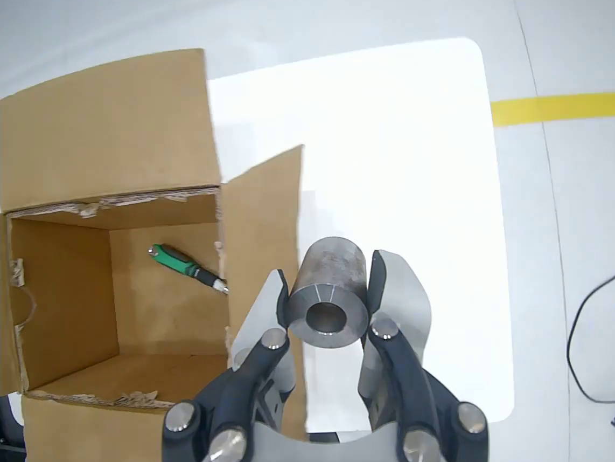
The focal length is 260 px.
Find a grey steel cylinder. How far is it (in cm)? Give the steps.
Pixel: (326, 304)
Edge pixels: (327, 237), (327, 347)
Span in the image = 347 − 237 = 110 px
Real span ≈ 5.4 cm
Distance = focal length × real span / span in the image = 260 × 5.4 / 110 = 12.8 cm
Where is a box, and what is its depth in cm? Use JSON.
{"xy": [109, 162], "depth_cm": 25.6}
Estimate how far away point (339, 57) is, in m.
0.402
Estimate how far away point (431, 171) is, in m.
0.392
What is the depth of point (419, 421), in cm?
6.2
